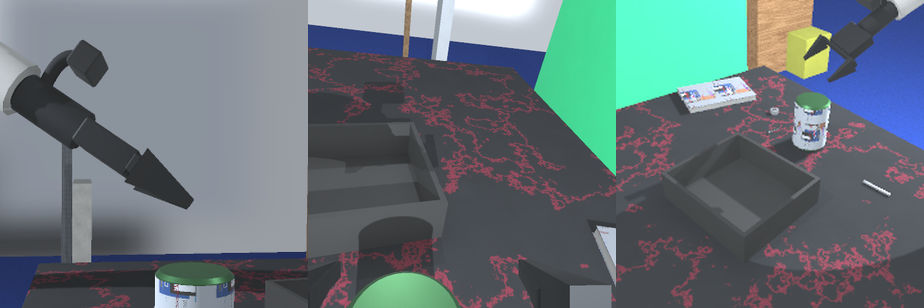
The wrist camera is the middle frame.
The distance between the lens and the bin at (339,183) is 16.3 inches.
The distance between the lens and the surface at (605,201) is 19.2 inches.
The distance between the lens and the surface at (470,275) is 13.2 inches.
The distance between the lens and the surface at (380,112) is 23.8 inches.
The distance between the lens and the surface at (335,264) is 5.2 inches.
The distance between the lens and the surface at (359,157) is 18.5 inches.
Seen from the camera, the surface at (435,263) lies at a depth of 13.4 inches.
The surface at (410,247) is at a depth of 13.8 inches.
